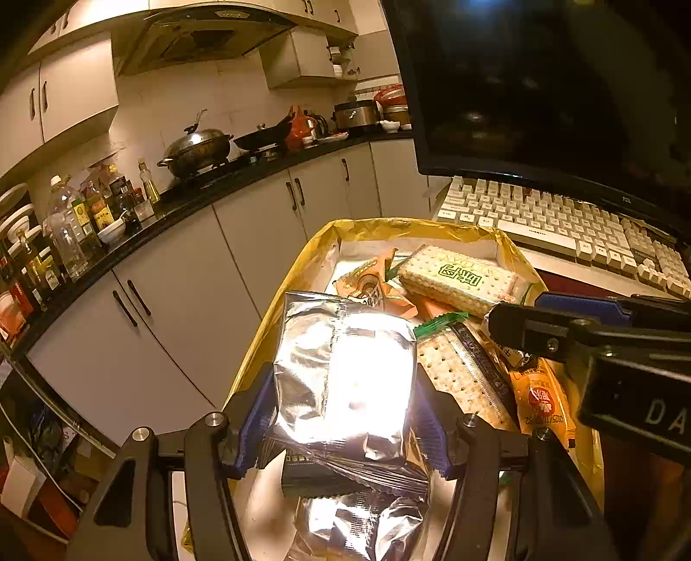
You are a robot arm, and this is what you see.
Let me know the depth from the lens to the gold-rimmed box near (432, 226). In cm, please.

25.8 centimetres

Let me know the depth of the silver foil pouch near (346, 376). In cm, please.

10.0 centimetres

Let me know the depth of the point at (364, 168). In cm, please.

143.7 centimetres

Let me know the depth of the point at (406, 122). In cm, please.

142.4 centimetres

